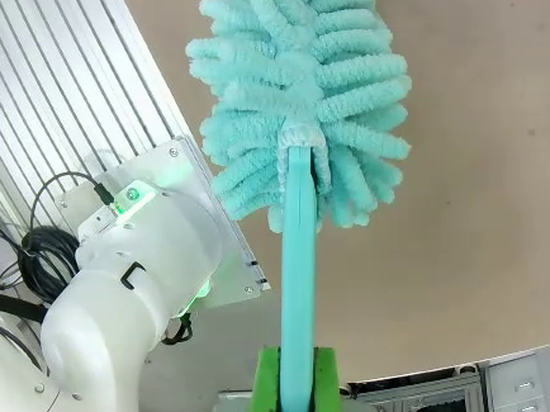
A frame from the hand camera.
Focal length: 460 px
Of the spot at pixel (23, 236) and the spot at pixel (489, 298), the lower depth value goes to the spot at pixel (489, 298).
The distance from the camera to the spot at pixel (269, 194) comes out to 6.0 inches.
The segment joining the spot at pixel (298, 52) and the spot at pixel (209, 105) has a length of 8.9 inches.
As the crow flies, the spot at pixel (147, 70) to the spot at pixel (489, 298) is 17.5 inches.
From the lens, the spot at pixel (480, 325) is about 15.6 inches away.
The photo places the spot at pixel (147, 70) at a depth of 20.2 inches.
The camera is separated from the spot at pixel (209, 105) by 14.2 inches.
